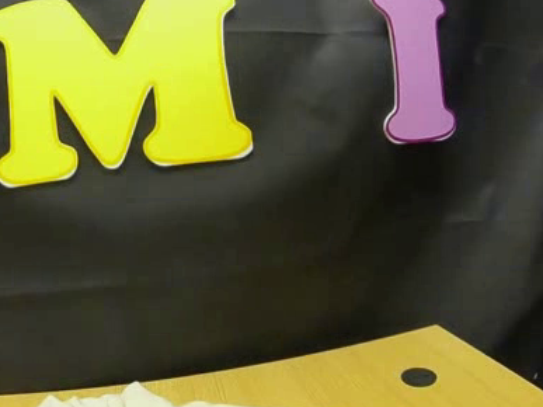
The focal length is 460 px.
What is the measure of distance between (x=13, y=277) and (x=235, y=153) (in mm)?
356

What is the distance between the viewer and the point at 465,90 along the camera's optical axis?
678 mm

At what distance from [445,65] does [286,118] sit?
0.961 ft

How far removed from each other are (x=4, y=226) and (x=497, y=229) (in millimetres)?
782

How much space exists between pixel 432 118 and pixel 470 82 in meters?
0.121

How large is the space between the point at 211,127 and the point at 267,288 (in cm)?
27.0

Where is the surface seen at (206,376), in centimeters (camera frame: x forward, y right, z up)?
(60.4, -9.0, -28.5)

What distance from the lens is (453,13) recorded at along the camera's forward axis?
2.139 ft

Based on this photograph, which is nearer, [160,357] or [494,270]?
[160,357]

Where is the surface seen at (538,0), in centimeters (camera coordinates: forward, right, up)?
(66.7, 51.8, 45.7)

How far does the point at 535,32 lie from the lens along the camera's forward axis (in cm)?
69.3

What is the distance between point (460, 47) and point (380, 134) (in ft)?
0.794

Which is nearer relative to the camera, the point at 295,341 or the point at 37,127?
the point at 37,127

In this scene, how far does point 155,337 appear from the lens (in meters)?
0.597

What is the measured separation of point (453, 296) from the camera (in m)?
0.732

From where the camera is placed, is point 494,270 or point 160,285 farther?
point 494,270

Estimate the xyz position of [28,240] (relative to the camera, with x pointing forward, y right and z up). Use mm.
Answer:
(528, -318, -48)

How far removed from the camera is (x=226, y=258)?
61.0cm

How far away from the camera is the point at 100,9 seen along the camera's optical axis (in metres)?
0.522

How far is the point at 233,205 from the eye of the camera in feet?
1.960

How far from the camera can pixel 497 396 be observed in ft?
1.572
